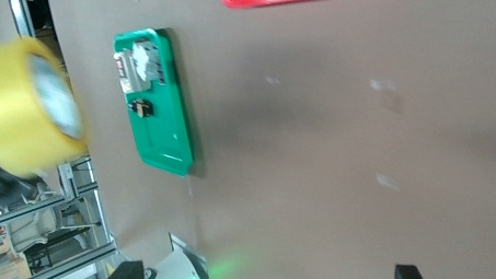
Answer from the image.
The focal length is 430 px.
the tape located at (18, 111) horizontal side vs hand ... left
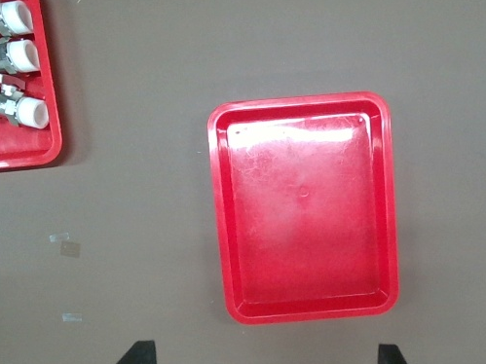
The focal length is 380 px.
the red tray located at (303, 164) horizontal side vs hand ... right
